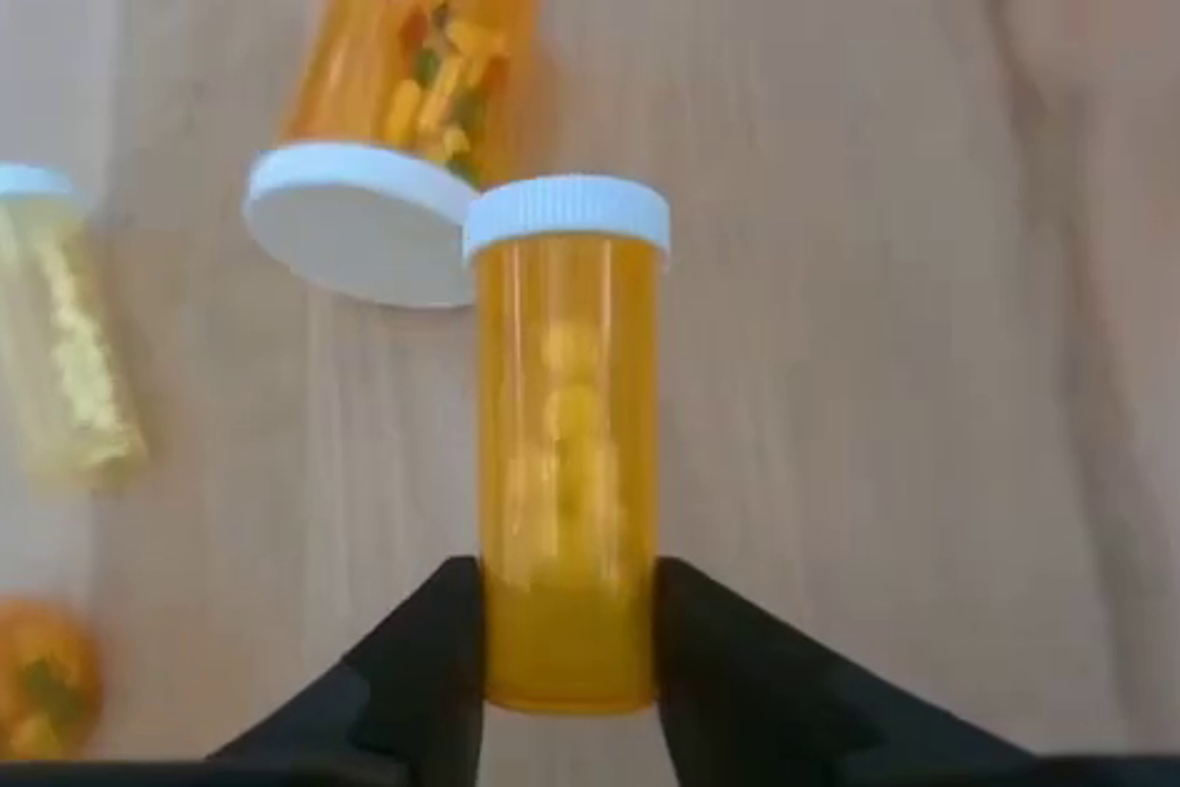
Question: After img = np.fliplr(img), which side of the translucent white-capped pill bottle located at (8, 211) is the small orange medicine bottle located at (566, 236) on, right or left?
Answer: left

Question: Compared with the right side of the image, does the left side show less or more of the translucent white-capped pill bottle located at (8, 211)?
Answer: more

